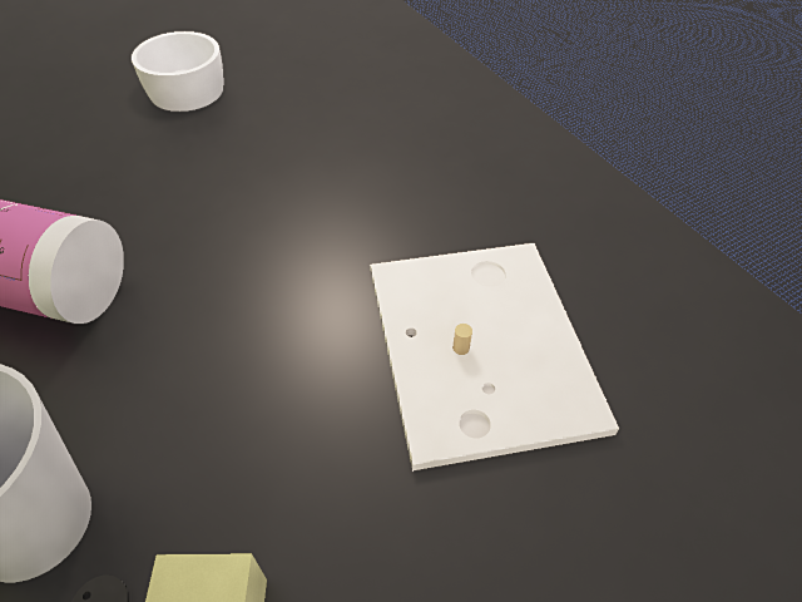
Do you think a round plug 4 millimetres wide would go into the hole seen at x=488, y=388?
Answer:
Yes.
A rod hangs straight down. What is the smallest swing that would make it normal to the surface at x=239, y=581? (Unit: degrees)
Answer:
1
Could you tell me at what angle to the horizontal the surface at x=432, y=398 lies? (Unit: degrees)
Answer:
0
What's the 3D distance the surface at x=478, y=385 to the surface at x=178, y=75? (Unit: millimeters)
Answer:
387
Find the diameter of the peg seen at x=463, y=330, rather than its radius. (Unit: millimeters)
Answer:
11
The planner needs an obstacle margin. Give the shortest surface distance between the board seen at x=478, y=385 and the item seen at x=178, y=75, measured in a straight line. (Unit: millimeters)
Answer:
261
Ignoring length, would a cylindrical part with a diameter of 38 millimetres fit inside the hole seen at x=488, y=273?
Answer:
No.
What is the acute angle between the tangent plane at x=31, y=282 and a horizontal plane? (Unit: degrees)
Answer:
59
